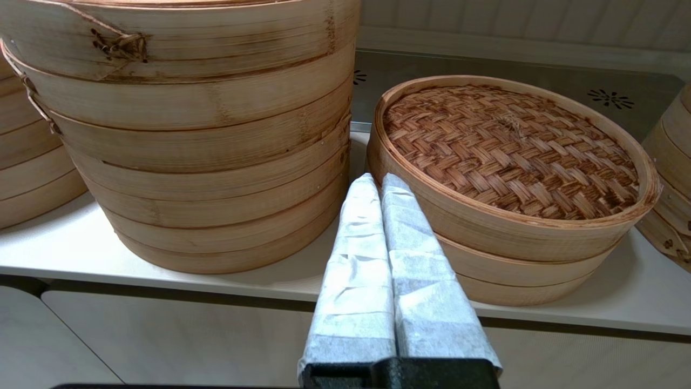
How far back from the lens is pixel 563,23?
The distance from the camera to pixel 563,23 is 625 mm.
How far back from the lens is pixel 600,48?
The distance from the camera to pixel 600,48 is 643 mm.
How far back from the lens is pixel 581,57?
The distance from the camera to pixel 581,57 is 657 mm.
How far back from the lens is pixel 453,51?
The distance from the camera to pixel 453,51 is 675 mm.
